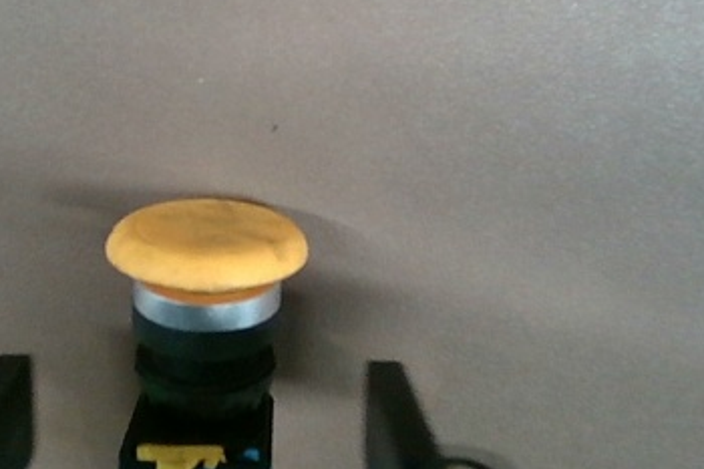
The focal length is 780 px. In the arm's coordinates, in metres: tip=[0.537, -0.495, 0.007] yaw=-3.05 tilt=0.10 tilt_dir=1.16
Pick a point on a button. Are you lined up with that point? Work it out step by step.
Button: at (200, 443)
Where the gripper would land: (198, 422)
Gap right in the picture: about 0.003 m
Gap up in the picture: about 0.008 m, ignoring height (the point only appears below the landing spot because of the viewpoint)
Picture right, in the arm's axes = (cos(yaw), sin(yaw)) = (cos(-3.05), sin(-3.05)) = (-0.996, -0.091)
Picture up, in the arm's axes = (-sin(yaw), cos(yaw)) = (0.091, -0.996)
Move = gap right * picture right + gap up * picture up = 0.003 * (-0.996, -0.091) + 0.008 * (0.091, -0.996) = (-0.002, -0.008) m
New position = tip + move = (0.537, -0.495) + (-0.002, -0.008) = (0.535, -0.503) m
Length of the move = sqrt((-0.002)^2 + (-0.008)^2) = 0.008 m
Lined up (within 0.02 m)? 0.008 < 0.02, so yes
